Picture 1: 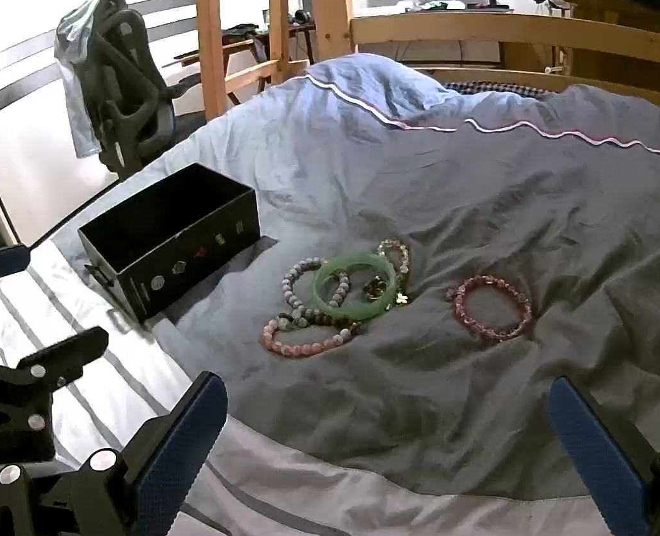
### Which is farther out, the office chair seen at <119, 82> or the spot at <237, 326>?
office chair seen at <119, 82>

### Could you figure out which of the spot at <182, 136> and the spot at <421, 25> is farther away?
spot at <182, 136>

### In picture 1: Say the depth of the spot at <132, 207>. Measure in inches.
16.6

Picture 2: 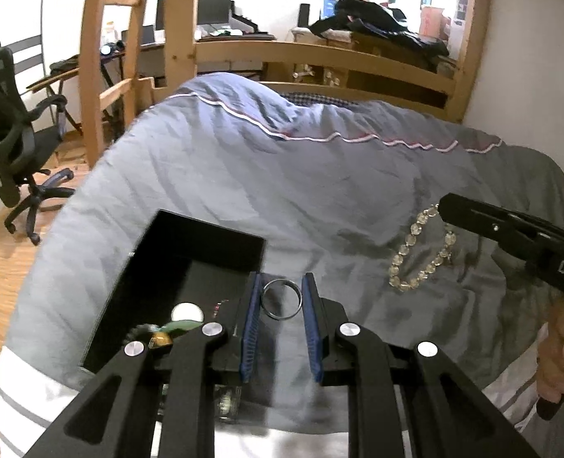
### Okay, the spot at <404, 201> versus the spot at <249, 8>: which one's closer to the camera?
spot at <404, 201>

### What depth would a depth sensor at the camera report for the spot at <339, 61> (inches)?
27.5

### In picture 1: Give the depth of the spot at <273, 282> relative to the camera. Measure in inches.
14.7

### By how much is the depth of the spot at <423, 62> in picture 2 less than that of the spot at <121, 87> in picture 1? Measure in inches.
22.6

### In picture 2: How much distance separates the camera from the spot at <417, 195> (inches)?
15.6

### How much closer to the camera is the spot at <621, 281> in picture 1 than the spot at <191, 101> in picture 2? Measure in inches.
7.0

